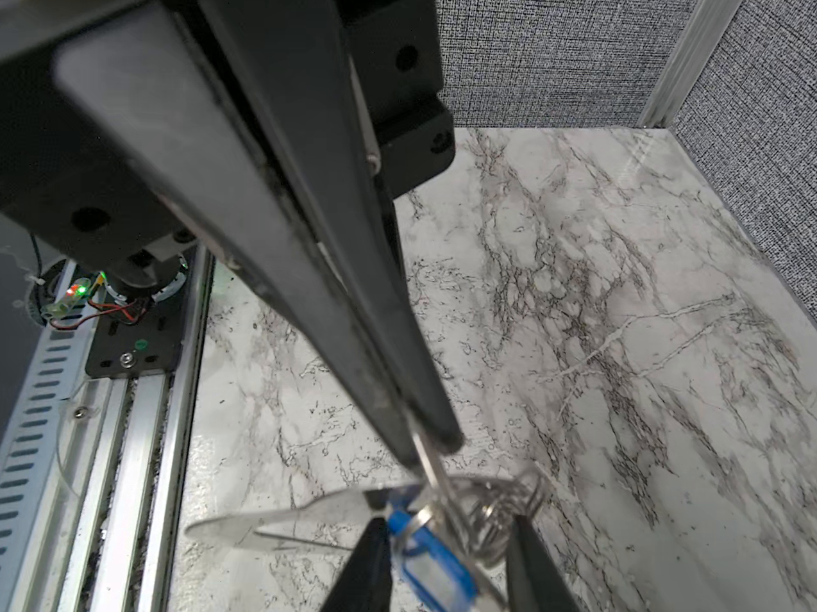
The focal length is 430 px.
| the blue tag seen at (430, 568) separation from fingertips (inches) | 0.7 |
